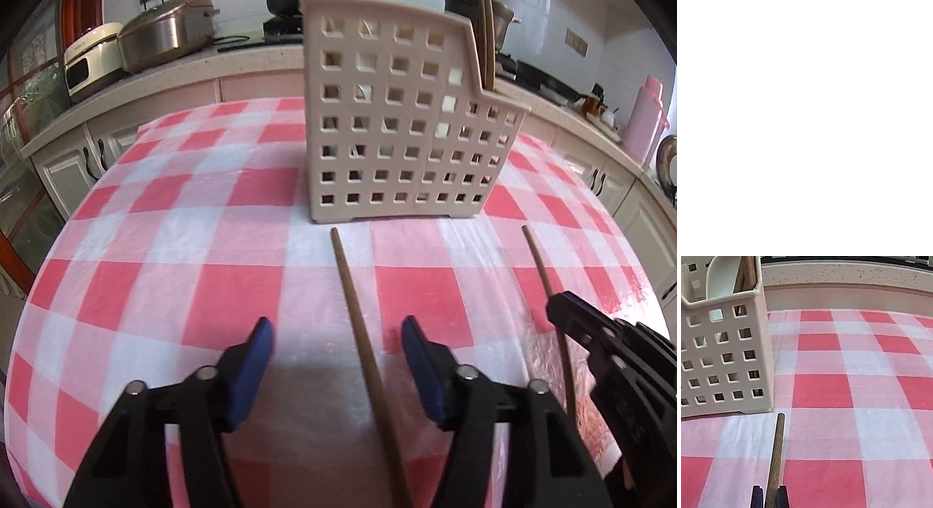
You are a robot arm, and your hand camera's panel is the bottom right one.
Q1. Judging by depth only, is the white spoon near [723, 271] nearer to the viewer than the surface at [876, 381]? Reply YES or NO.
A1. YES.

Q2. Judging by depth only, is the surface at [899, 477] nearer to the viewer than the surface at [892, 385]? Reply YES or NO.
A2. YES.

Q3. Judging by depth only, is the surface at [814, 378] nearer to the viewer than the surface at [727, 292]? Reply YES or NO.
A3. NO.

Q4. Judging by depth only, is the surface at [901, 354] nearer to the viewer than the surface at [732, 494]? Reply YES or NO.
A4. NO.

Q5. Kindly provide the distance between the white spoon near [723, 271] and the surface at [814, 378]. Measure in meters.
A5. About 0.141 m.

